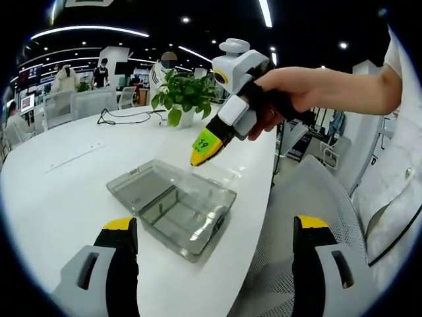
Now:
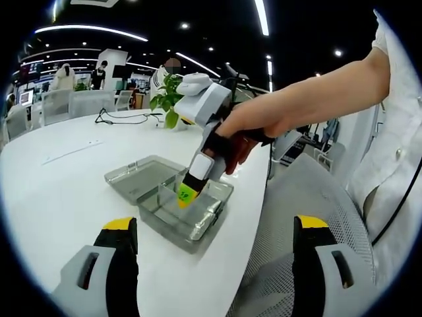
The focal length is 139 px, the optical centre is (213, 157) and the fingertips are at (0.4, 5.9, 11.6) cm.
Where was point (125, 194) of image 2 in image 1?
[127, 204]
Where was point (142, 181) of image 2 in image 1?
[144, 188]
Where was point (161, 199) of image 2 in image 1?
[164, 208]
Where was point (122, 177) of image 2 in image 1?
[124, 185]
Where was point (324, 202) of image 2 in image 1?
[327, 209]
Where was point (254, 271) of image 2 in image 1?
[257, 270]
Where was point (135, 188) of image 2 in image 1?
[137, 197]
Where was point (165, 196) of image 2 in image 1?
[167, 204]
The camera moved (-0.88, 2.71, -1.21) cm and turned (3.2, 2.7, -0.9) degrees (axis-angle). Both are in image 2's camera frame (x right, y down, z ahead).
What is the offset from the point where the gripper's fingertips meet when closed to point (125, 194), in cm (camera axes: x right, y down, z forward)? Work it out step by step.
Same point in image 1: (127, 204)
Lens distortion: too large to triangulate
Depth by eye ≈ 20.3 cm
Right of the camera ≈ -15.6 cm
Down from the camera ≈ 6.5 cm
From the fingertips = (right, down, depth) - fingertips = (-15.6, 6.5, 20.3) - (0.4, 5.9, 11.6) = (-16.0, 0.6, 8.7) cm
Would closing now pinch that exact spot? no
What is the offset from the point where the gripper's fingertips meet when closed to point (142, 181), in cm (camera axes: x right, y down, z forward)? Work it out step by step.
Same point in image 1: (144, 188)
Lens distortion: too large to triangulate
Depth by eye ≈ 25.8 cm
Right of the camera ≈ -14.7 cm
Down from the camera ≈ 4.9 cm
From the fingertips = (right, down, depth) - fingertips = (-14.7, 4.9, 25.8) - (0.4, 5.9, 11.6) = (-15.1, -1.0, 14.2) cm
Would closing now pinch that exact spot? no
